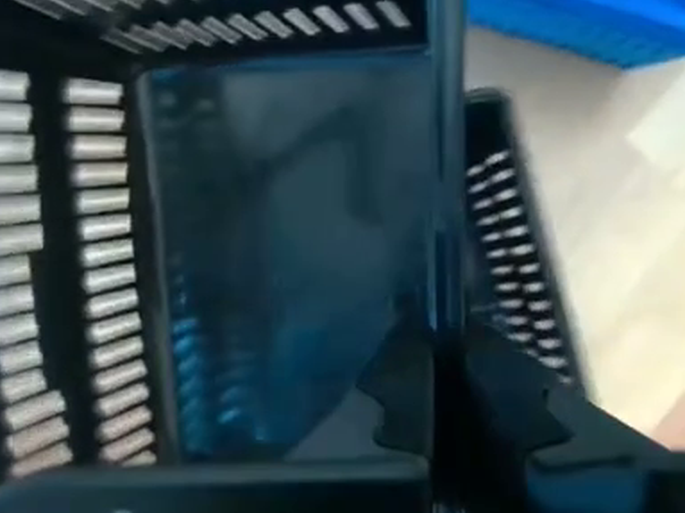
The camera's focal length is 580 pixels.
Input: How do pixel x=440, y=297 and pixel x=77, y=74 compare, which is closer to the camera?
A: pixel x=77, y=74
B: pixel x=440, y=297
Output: B
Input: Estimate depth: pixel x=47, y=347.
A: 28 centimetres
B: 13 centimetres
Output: B
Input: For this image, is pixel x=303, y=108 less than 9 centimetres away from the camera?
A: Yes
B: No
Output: B
